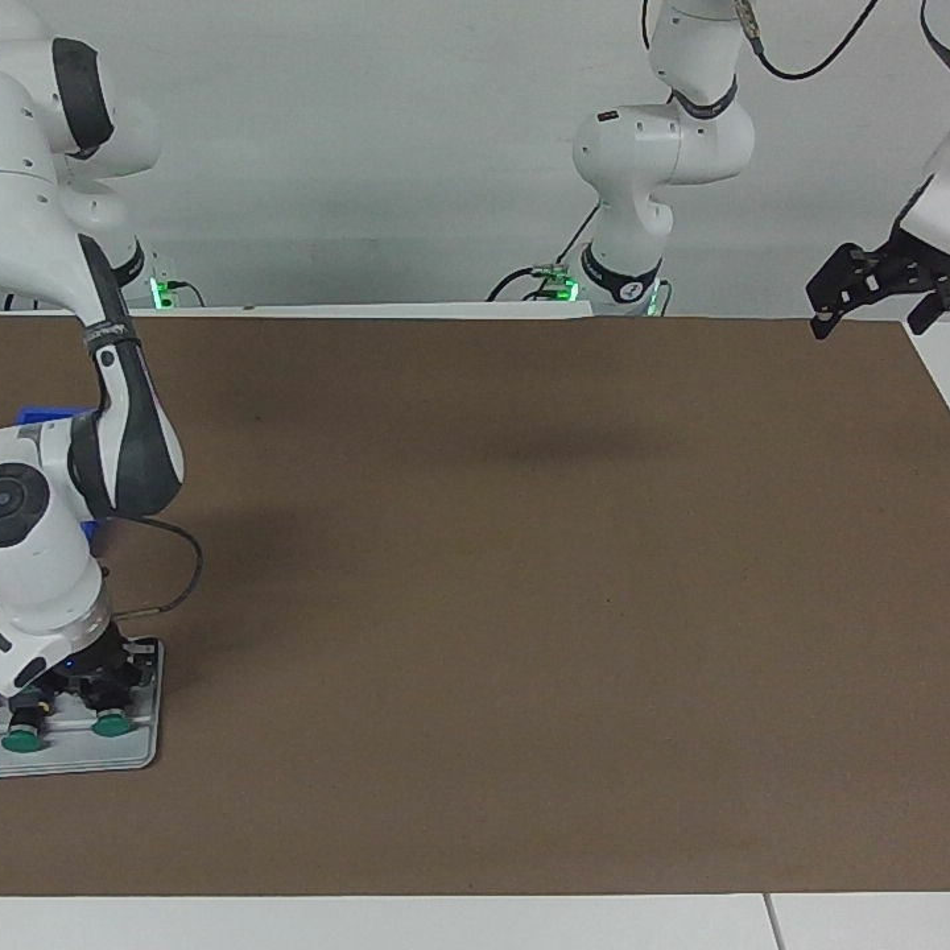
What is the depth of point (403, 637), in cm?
94.2
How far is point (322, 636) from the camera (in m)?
0.940
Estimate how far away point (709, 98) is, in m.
1.057
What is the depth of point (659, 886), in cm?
78.9
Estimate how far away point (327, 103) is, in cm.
161.7
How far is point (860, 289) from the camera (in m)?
0.696
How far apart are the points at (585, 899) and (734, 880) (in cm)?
14.9
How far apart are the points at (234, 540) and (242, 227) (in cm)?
106.1
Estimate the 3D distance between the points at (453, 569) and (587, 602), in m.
0.164
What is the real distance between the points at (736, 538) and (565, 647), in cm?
27.7
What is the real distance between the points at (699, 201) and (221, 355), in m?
1.253
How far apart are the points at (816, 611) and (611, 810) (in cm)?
36.5
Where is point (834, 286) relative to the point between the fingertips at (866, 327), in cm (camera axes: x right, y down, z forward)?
-7.1, -2.1, -7.2
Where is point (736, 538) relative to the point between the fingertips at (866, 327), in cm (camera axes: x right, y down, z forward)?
0.4, 21.7, 26.7
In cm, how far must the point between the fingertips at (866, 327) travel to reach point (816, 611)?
37.6
